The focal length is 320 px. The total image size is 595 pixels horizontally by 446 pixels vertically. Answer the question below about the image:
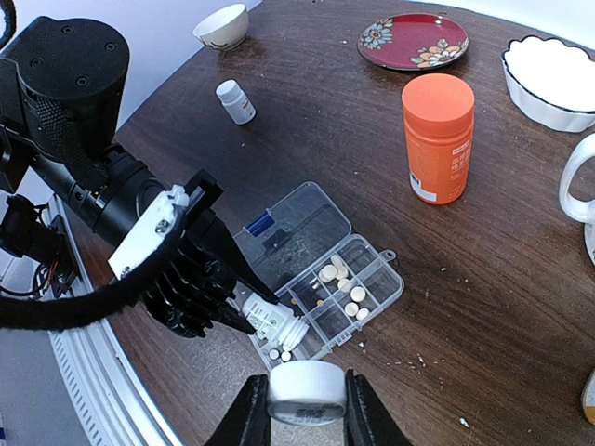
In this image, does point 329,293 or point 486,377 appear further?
point 329,293

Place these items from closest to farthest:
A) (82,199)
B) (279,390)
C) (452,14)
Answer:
(279,390) < (82,199) < (452,14)

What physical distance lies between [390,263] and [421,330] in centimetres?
6.3

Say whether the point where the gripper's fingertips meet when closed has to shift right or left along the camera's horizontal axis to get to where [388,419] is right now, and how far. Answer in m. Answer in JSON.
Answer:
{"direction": "right", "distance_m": 0.019}

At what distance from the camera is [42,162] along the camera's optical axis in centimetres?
15.1

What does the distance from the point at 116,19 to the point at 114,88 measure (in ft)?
1.989

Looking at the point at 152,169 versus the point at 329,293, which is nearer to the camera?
the point at 329,293

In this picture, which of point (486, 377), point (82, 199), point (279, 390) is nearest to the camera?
point (279, 390)

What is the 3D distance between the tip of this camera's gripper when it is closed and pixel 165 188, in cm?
14.4

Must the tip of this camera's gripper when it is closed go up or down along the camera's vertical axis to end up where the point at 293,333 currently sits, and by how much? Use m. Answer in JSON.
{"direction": "down", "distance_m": 0.024}

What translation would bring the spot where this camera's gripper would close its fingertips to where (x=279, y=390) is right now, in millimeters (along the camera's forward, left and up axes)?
(-15, 8, 8)

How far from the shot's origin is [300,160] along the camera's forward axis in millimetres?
347

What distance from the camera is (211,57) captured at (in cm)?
57.4

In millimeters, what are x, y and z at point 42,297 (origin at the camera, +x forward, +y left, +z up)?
(406, 451, -135)

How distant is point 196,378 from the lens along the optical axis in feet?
0.862

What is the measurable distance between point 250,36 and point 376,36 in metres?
0.285

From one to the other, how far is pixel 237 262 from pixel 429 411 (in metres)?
0.177

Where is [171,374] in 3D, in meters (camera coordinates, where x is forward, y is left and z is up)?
(0.272, 0.131, -0.155)

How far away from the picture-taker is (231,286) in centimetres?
12.1

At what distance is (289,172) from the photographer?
1.127ft

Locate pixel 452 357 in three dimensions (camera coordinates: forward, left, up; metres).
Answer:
(0.204, -0.113, -0.103)

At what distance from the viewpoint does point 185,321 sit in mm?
108

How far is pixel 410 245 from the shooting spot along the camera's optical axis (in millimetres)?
259

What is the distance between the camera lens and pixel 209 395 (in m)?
0.251

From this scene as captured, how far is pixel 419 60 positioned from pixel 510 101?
5.11 inches

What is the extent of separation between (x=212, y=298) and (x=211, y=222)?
0.084 meters

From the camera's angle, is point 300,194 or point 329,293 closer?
point 329,293
